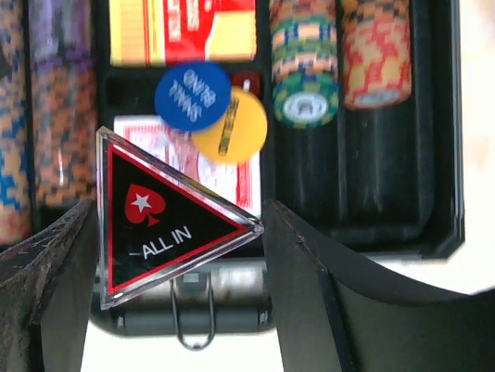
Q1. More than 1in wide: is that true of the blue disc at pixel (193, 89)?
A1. yes

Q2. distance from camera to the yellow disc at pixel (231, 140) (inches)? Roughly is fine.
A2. about 10in

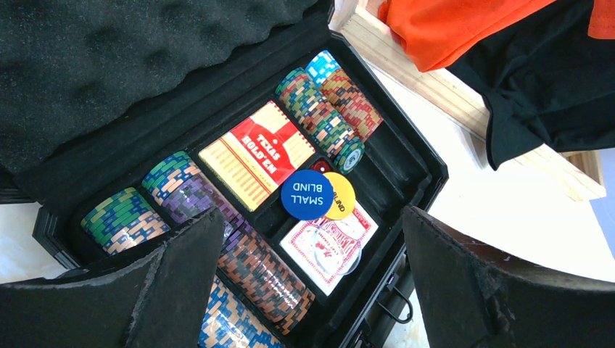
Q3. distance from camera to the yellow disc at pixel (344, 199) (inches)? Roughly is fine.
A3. about 12in

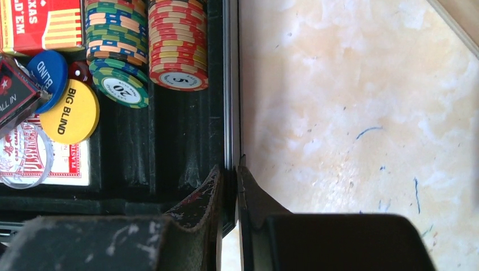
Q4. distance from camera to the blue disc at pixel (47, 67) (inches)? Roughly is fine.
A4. about 7in

